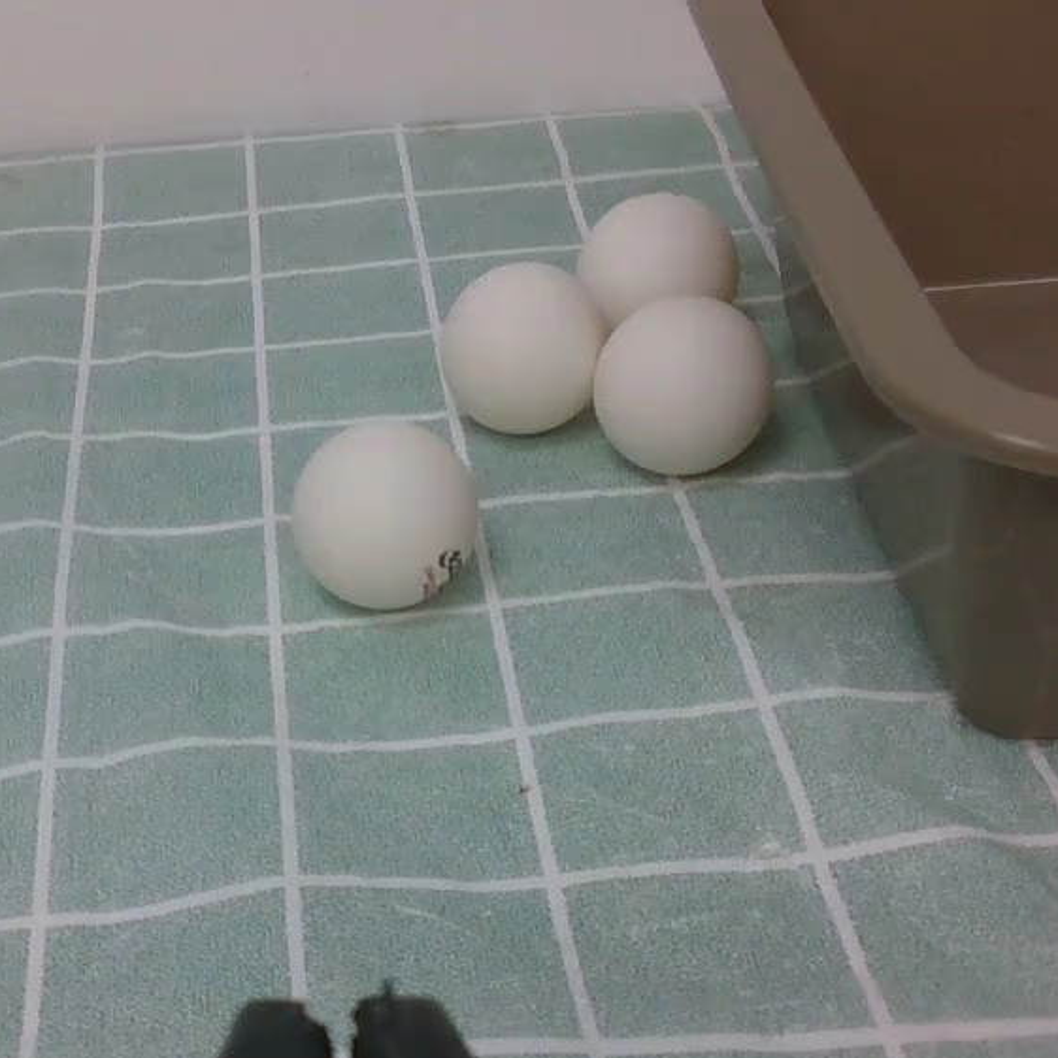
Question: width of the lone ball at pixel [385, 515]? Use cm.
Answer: 3.9 centimeters

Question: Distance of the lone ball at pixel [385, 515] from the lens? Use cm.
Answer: 35.1 centimeters

